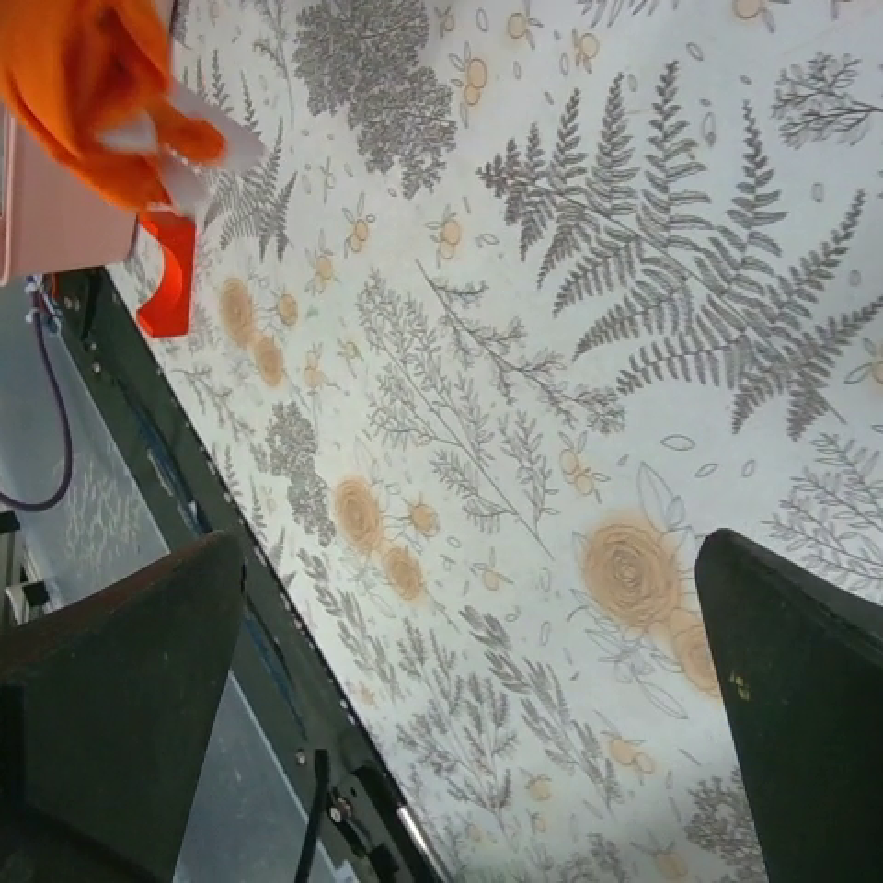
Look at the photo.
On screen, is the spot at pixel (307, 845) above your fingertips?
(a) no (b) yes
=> (a)
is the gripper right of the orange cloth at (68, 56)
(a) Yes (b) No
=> (a)
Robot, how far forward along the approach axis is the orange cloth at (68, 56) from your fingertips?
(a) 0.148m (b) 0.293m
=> (a)
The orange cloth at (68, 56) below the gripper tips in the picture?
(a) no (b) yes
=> (a)
